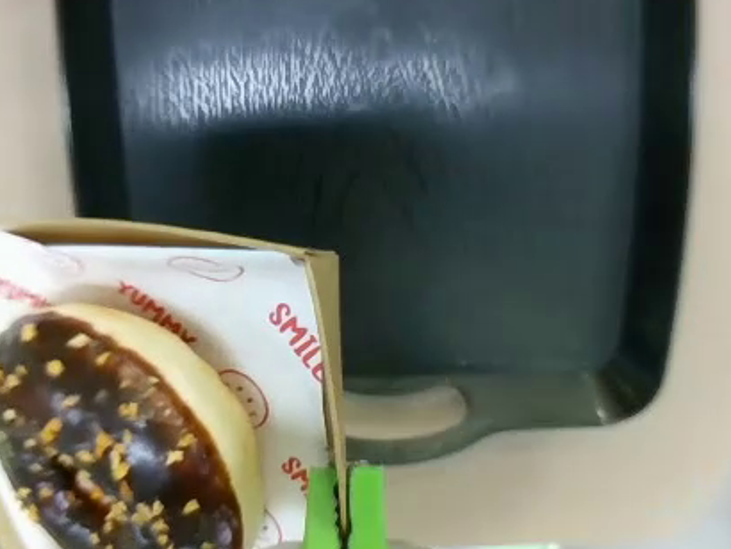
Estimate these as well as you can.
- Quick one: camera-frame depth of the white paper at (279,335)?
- 14.3 centimeters.
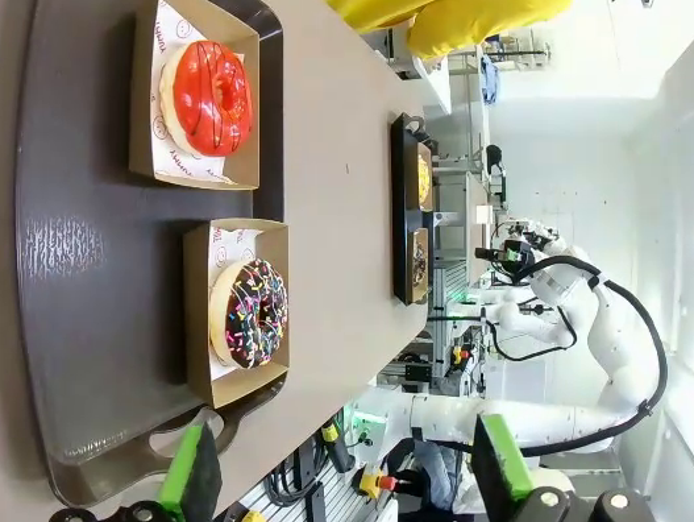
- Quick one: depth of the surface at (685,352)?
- 312.6 centimeters.
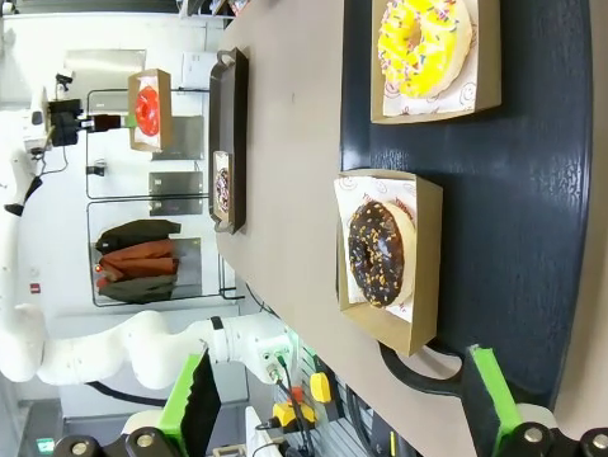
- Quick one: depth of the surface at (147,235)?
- 409.8 centimeters.
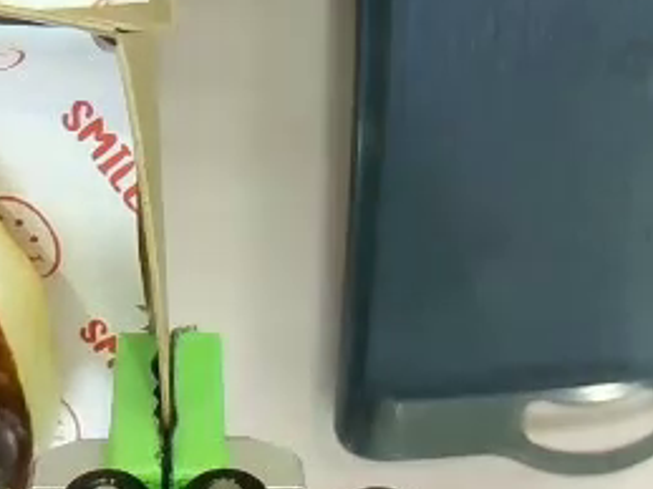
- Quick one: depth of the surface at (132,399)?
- 12.8 centimeters.
